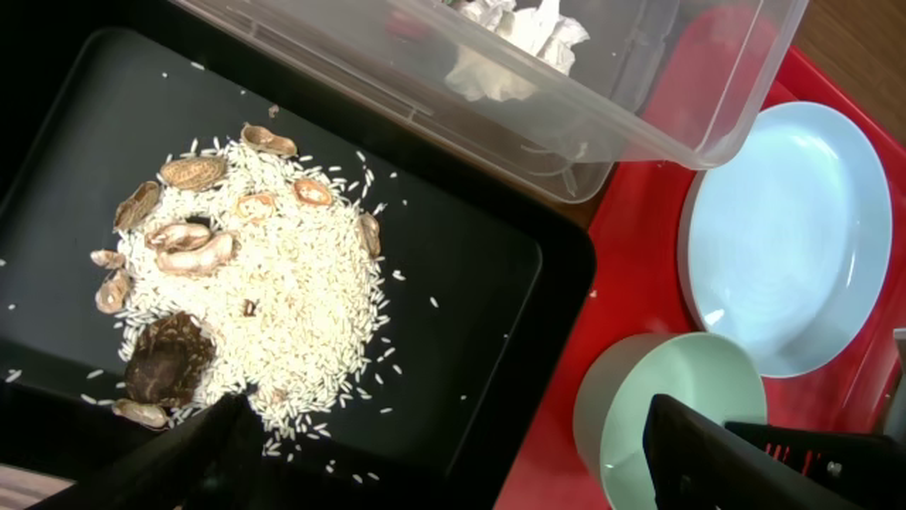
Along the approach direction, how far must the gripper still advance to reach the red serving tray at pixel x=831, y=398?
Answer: about 20.1 centimeters
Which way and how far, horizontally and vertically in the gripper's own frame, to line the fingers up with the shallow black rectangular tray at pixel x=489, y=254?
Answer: 2.0 centimeters right, 4.2 centimeters down
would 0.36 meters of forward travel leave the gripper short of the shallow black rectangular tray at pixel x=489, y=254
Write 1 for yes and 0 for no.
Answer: 0
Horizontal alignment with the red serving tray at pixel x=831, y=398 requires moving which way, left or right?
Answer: right
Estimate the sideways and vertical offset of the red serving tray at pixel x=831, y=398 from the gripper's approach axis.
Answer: 29.6 centimeters right, 18.4 centimeters down
